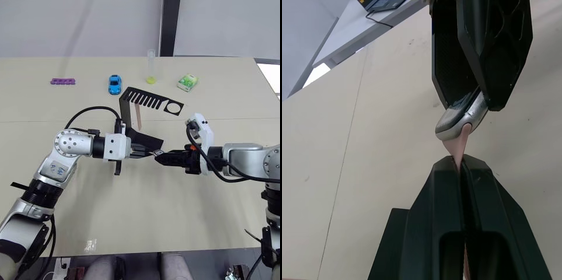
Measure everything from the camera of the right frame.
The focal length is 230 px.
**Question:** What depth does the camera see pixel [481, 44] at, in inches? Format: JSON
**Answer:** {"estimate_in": 3.0}

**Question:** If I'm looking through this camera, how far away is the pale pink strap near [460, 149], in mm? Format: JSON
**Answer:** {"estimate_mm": 87}

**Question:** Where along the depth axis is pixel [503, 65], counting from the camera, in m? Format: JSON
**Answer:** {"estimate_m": 0.081}

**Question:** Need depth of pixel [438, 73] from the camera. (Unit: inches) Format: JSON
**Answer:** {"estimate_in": 4.6}

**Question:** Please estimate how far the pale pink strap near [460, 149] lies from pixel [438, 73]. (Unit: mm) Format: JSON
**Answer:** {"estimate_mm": 47}

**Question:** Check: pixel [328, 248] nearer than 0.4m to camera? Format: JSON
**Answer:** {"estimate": true}

